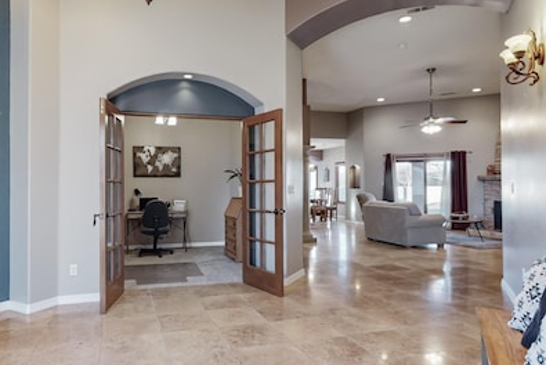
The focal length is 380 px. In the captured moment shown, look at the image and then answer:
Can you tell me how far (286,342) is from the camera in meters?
3.12

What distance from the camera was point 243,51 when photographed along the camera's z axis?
4605 millimetres

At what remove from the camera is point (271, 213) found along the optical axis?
460 centimetres

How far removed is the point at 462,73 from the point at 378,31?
3497 mm

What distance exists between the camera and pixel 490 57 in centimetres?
753

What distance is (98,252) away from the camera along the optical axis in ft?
12.8

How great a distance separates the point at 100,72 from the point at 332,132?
31.1 feet

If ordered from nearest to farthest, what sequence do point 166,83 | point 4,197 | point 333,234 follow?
1. point 4,197
2. point 166,83
3. point 333,234

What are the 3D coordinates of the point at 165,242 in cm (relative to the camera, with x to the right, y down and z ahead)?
(-225, 124, 770)

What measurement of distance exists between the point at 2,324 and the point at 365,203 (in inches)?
297

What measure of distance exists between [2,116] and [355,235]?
802 centimetres

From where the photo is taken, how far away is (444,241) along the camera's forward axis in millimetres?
8219

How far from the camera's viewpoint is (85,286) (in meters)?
3.93

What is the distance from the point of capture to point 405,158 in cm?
1151

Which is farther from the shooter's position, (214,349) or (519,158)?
(519,158)

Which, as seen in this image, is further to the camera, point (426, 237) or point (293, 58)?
point (426, 237)

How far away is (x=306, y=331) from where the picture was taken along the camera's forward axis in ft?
11.1

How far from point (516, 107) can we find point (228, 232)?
4.48 metres

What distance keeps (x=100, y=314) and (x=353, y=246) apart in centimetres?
556

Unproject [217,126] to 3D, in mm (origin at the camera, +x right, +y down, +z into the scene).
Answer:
(-1208, -1191, 8038)

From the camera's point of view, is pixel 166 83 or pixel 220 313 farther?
pixel 166 83

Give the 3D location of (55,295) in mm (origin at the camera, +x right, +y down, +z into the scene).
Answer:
(-2281, 1179, 3784)

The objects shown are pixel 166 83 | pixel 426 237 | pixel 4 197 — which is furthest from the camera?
pixel 426 237
